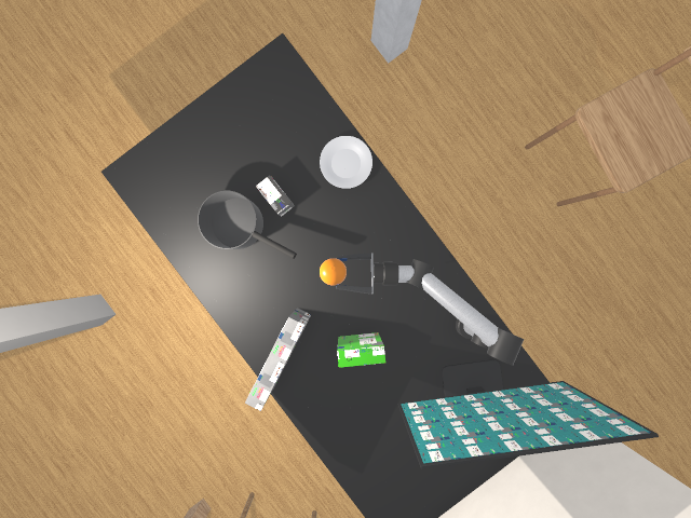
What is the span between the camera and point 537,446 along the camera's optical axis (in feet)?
2.766

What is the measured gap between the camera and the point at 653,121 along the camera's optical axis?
1.516m

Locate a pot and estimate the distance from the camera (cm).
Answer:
[233, 222], 126.1 cm

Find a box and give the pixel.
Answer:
[278,358]

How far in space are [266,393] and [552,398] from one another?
907 millimetres

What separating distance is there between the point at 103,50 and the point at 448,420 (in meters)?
2.613

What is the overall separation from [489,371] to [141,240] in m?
1.944

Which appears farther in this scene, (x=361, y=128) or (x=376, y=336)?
(x=361, y=128)

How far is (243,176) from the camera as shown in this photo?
4.151ft

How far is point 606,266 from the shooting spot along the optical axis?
6.483 feet

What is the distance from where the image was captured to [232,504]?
197.7 cm

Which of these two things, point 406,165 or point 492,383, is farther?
point 406,165

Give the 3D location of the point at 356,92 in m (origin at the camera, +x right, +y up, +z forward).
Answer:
(0.066, 0.975, 1.976)

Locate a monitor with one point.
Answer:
(507,419)

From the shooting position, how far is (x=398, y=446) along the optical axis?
1.265 metres

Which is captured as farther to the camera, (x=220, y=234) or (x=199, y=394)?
(x=199, y=394)

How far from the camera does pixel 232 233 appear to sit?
1261mm

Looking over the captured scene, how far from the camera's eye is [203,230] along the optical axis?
1.175 meters

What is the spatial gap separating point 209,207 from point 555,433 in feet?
4.132

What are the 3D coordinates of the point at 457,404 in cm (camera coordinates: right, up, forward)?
(37.1, -48.2, 112.1)
